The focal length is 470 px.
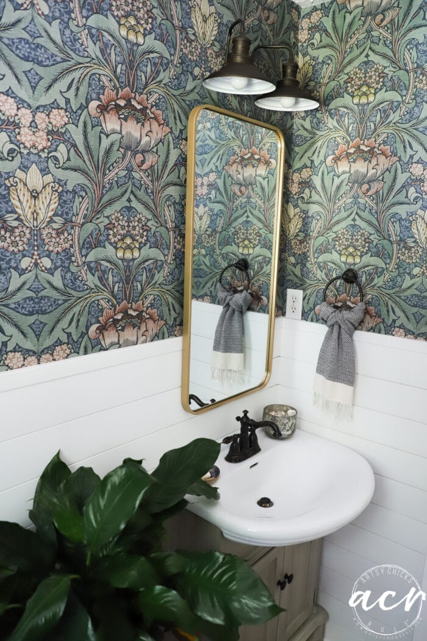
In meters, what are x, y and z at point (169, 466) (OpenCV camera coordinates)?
(-0.11, 0.38, 1.21)

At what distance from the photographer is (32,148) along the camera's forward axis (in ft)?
3.47

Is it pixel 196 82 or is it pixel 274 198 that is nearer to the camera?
pixel 196 82

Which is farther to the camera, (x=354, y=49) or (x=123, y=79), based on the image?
(x=354, y=49)

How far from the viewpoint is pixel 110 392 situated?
1321 mm

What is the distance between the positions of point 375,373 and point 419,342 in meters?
0.20

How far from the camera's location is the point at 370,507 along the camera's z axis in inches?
70.7

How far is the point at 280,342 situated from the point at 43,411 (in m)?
1.08

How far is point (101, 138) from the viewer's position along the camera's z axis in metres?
1.19

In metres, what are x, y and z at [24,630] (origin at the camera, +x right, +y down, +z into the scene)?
(-0.31, 0.51, 0.77)

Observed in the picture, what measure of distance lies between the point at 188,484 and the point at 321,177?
4.05 feet

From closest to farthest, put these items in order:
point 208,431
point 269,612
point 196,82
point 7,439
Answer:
point 269,612 → point 7,439 → point 196,82 → point 208,431

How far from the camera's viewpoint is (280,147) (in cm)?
176

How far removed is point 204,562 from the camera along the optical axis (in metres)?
0.99

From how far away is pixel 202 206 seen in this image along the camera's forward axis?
1.47 meters

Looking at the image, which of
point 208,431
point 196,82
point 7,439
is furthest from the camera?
point 208,431

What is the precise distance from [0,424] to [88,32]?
958 mm

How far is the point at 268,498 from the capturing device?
1582 mm

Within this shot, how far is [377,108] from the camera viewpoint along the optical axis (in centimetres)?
161

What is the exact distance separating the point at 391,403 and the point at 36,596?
4.32 feet

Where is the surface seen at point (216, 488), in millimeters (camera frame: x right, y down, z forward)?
(8, 464, 1287)

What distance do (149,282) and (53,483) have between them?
23.6 inches

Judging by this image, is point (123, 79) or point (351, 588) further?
point (351, 588)
